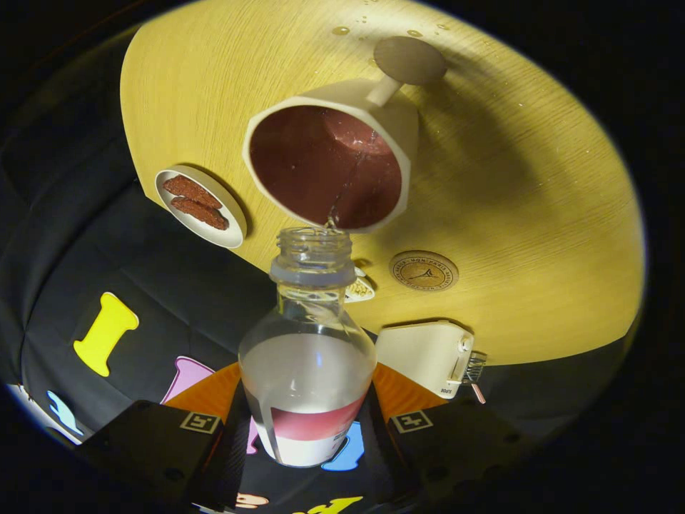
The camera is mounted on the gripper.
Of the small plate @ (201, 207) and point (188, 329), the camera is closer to the small plate @ (201, 207).
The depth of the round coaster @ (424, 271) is 32.2 centimeters.
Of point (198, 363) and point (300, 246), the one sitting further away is point (198, 363).
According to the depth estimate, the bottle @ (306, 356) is 8.2 centimeters from the camera.
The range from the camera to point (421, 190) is 21.4 centimeters.
